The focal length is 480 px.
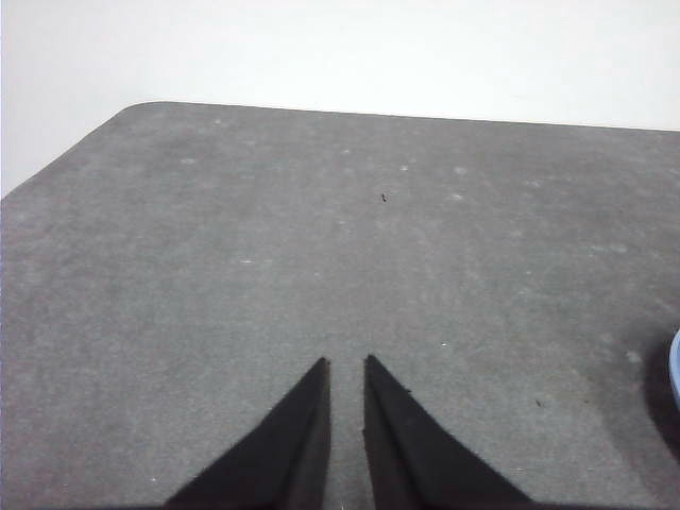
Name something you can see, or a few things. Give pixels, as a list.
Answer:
- blue plate (677, 367)

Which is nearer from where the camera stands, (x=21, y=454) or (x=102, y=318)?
(x=21, y=454)

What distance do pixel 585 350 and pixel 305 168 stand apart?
1.110 feet

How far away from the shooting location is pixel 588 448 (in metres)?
0.246

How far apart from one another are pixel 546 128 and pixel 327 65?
330 mm

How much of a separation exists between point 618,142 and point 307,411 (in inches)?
28.26

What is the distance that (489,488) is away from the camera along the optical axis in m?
0.069

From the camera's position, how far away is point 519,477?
230 millimetres

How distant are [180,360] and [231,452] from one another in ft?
0.713

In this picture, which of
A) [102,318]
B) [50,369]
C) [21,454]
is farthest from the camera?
[102,318]

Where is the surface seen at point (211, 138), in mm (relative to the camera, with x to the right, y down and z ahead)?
(-167, -144, 593)

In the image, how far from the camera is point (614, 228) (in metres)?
0.453

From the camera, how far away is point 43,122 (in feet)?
2.343

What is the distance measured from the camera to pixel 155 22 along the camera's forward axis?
0.648 metres

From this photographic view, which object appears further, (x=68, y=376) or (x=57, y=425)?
(x=68, y=376)

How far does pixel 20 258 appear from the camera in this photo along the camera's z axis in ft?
1.172

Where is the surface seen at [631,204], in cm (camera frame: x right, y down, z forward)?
(29.4, -5.3, 50.3)

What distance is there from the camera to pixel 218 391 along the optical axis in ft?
0.862
